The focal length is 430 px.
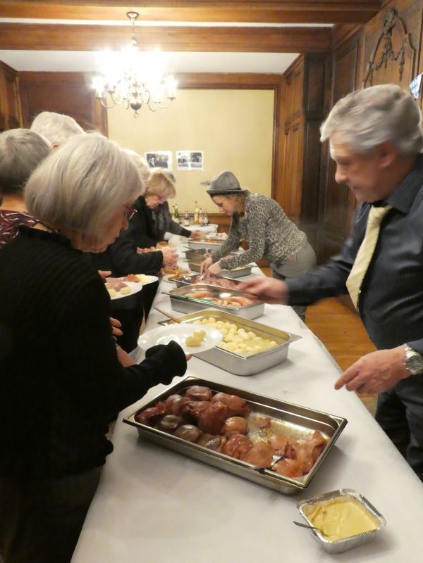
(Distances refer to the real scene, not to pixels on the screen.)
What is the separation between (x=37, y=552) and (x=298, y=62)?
5.80 m

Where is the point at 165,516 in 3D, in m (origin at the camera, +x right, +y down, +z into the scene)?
(-0.09, 0.46, 0.85)

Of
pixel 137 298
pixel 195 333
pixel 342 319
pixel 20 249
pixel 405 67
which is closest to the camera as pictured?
pixel 20 249

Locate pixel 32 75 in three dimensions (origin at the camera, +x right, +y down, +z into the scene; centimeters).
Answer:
(-257, -296, 622)

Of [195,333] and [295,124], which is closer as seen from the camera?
[195,333]

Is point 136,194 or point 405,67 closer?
point 136,194

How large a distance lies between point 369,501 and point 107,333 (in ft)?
2.06

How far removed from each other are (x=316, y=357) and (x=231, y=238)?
5.28 ft

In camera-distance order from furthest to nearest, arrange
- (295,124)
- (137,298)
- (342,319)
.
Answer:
(295,124) → (342,319) → (137,298)

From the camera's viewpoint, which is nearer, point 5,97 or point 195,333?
point 195,333

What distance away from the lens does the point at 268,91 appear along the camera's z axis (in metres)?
6.51

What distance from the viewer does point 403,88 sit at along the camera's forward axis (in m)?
3.21

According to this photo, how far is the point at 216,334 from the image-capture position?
1372mm

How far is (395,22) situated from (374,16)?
0.53 metres

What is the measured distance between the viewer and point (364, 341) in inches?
145

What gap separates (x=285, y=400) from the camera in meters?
1.28

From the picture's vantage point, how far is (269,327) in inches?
63.6

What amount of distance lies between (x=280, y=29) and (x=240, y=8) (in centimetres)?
115

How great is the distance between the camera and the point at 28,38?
4.53m

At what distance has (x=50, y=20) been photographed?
419 centimetres

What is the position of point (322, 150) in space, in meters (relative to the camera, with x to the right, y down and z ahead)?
(1.34, -1.58, 5.23)

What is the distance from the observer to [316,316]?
14.4 feet

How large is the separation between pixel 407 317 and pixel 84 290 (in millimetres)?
918
